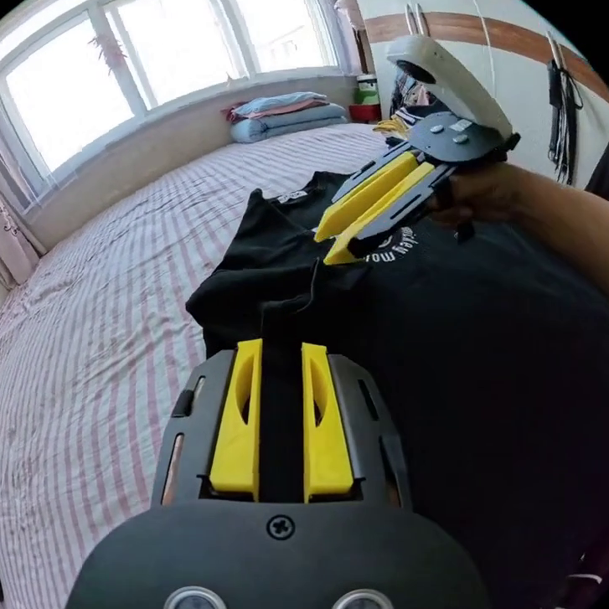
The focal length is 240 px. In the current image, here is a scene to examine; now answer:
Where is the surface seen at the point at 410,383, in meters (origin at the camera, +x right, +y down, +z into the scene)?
(0.097, 0.067, 0.195)

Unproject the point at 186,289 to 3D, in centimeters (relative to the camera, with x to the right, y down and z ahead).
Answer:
(-19.7, -3.1, 36.8)

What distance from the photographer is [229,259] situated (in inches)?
13.81

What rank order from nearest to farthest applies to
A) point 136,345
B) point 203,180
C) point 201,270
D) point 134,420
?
1. point 134,420
2. point 136,345
3. point 201,270
4. point 203,180

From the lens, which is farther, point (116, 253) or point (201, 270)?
point (116, 253)

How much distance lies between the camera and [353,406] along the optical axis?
83 millimetres

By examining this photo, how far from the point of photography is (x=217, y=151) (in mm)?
1286

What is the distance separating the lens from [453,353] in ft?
0.68

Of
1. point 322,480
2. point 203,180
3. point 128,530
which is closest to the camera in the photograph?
point 128,530

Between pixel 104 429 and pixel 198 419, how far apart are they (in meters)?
0.28

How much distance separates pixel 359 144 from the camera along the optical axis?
78.1cm

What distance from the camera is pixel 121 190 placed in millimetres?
1196

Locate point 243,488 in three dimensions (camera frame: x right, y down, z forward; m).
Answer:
(-0.016, 0.052, 0.052)

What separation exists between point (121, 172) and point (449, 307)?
1844 mm

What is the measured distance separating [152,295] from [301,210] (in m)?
0.33

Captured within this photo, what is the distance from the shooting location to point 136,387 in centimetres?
24.8

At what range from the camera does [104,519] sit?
125 millimetres

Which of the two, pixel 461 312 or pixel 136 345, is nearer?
pixel 461 312

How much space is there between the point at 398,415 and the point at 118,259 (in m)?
0.72

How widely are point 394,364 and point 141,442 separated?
28.7 centimetres

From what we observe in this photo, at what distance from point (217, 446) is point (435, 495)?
0.575 feet

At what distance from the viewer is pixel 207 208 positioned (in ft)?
1.91

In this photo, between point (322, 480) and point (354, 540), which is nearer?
point (354, 540)
